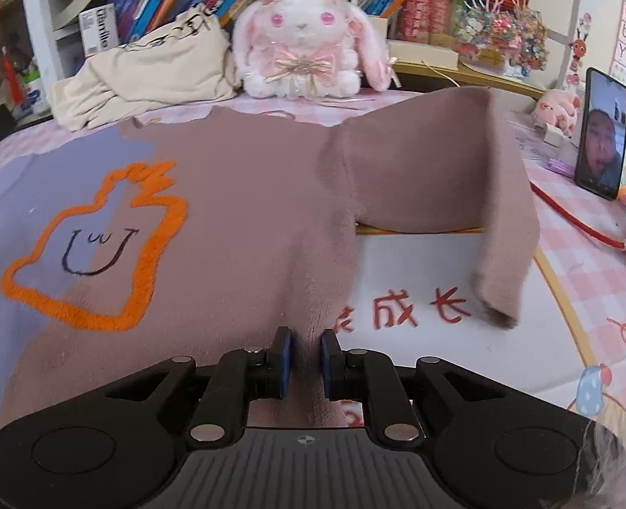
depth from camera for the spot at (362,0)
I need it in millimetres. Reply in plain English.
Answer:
419 mm from the camera.
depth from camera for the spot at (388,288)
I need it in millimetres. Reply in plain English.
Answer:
196 mm from the camera.
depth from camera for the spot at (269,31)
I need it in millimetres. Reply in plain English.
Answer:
341 mm from the camera.
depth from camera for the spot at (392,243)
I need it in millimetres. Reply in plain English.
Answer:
223 mm from the camera.
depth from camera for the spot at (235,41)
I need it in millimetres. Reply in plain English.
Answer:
372 mm from the camera.
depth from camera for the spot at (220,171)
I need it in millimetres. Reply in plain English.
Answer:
245 mm from the camera.
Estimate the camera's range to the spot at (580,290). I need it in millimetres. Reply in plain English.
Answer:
I'd estimate 194 mm.
